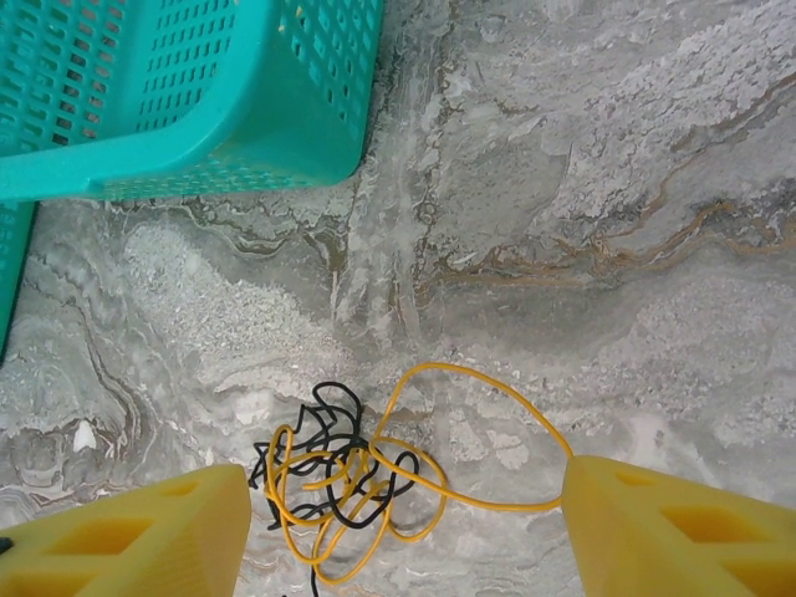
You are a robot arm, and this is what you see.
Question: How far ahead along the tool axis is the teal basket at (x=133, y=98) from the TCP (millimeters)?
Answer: Roughly 275 mm.

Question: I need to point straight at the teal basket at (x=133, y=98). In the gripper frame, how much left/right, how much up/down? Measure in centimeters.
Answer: Move 17.6 cm left and 5.6 cm up.

